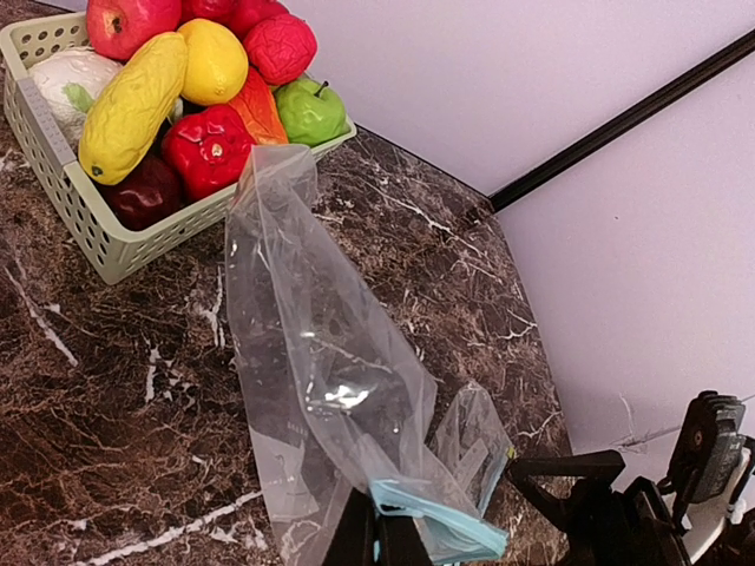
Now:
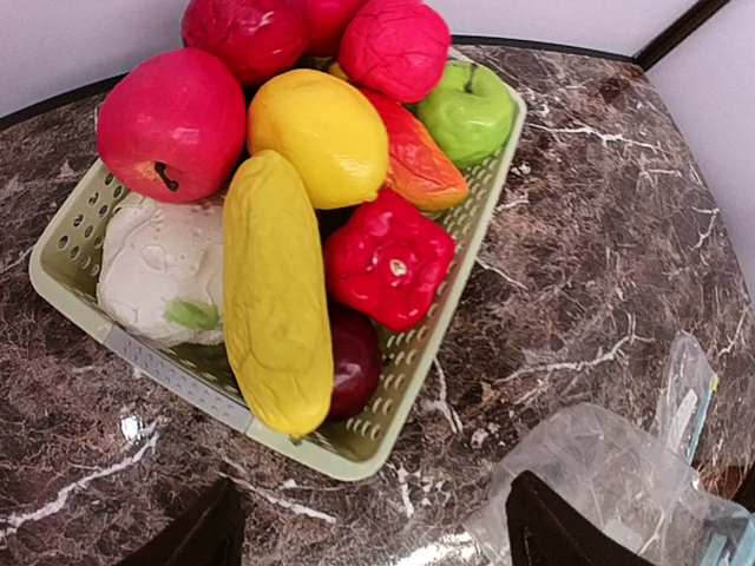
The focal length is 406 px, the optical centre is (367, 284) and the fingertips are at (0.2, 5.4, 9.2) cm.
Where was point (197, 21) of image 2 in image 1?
out of view
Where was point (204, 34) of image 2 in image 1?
out of view
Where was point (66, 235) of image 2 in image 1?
[31, 35]
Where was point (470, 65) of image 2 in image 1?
[323, 84]
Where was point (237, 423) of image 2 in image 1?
[63, 159]
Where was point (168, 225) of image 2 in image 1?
[94, 61]
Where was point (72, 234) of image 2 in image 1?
[33, 40]
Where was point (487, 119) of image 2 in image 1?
[319, 113]
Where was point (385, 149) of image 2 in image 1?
[242, 75]
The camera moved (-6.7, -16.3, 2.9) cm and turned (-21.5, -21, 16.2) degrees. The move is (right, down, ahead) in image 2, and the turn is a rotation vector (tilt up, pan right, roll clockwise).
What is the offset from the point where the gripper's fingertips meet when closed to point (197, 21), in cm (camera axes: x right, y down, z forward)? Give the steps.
Match in image 1: out of view, so can't triangulate
Depth ≈ 16.4 cm
Right of the camera ≈ -8.7 cm
Down from the camera ≈ -13.4 cm
From the fingertips = (right, down, depth) − fingertips = (-8.7, -13.4, 16.4) − (0.2, 5.4, 9.2) = (-8.9, -18.8, 7.2) cm
Between the fingers? no
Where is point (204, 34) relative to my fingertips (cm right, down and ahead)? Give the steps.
Match in image 1: out of view, so can't triangulate
Depth ≈ 16.5 cm
Right of the camera ≈ -8.2 cm
Down from the camera ≈ -12.5 cm
From the fingertips = (right, down, depth) − fingertips = (-8.2, -12.5, 16.5) − (0.2, 5.4, 9.2) = (-8.4, -17.9, 7.3) cm
Between the fingers? no
